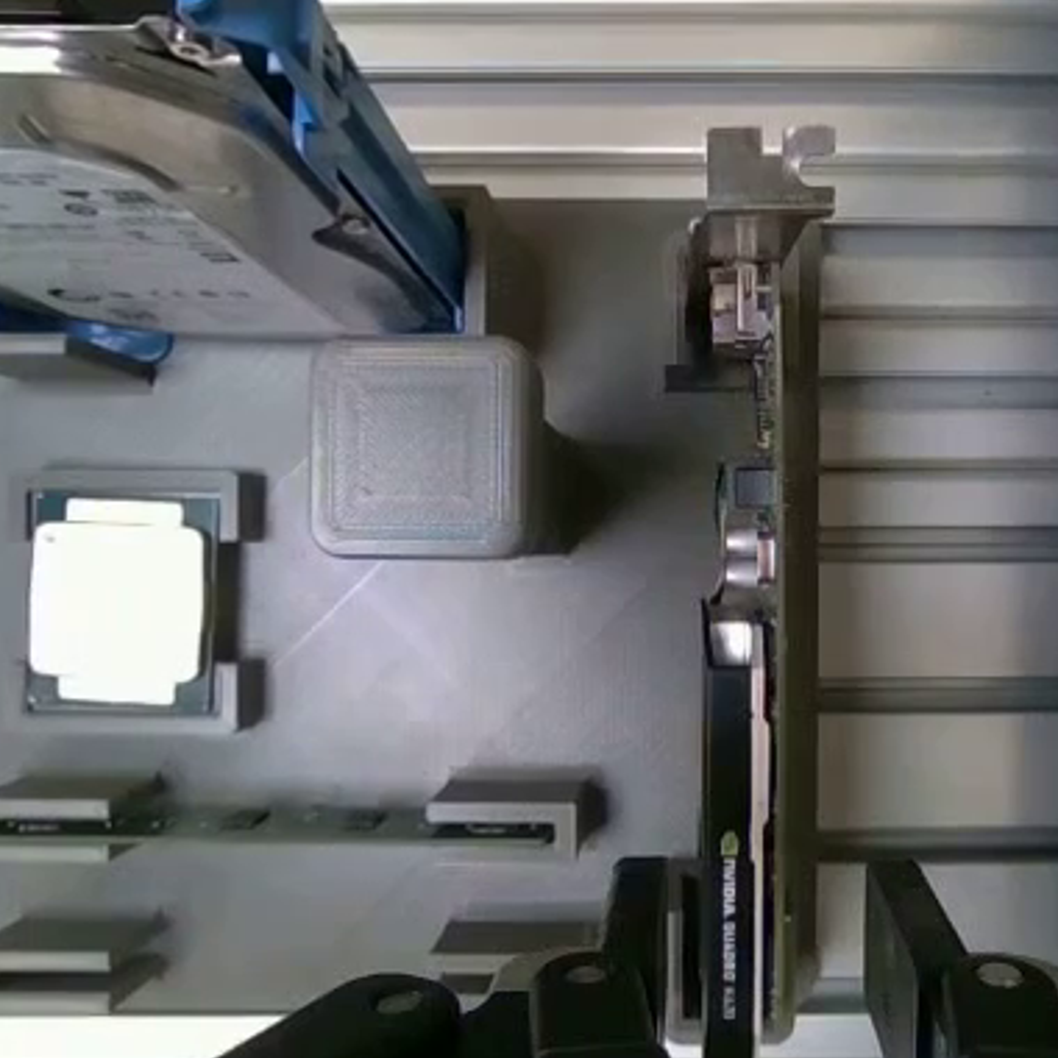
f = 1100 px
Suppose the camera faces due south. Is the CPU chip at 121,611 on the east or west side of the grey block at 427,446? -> East.
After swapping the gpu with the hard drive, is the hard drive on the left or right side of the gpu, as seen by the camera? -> Right.
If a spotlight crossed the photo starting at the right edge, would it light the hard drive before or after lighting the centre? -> After.
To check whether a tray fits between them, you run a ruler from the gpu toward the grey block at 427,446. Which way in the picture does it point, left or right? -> Left.
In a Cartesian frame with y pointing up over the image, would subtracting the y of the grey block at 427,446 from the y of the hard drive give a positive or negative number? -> Positive.
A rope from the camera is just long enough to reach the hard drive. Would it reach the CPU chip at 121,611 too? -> No.
